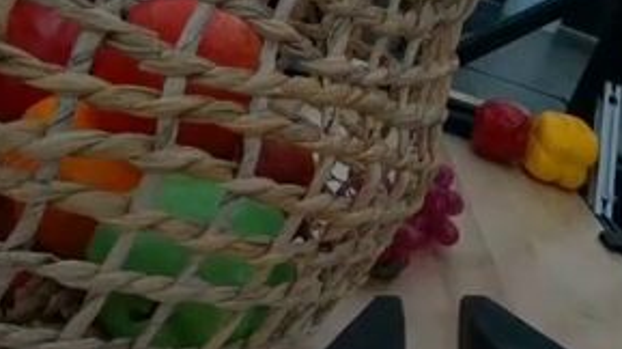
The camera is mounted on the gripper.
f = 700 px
Give an estimate of the distance between the surface at (121, 158) and the surface at (272, 126). (Unit: m)
0.046 m
What's the camera depth reading for the surface at (272, 126), in m?
0.217 m
Depth to the surface at (616, 7), please. (Unit: m)
0.780 m
